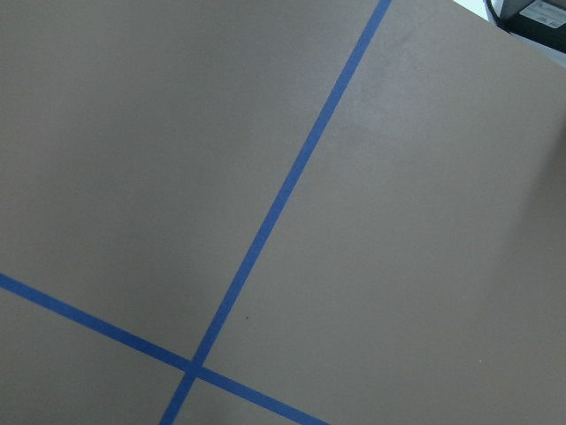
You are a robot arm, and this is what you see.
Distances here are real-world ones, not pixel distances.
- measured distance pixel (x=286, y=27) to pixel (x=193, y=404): 334 millimetres.
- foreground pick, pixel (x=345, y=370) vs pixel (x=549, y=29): Pixel (x=345, y=370).
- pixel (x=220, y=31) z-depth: 355 millimetres.
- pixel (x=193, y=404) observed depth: 342 millimetres.
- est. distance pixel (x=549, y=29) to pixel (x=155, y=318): 530 millimetres.
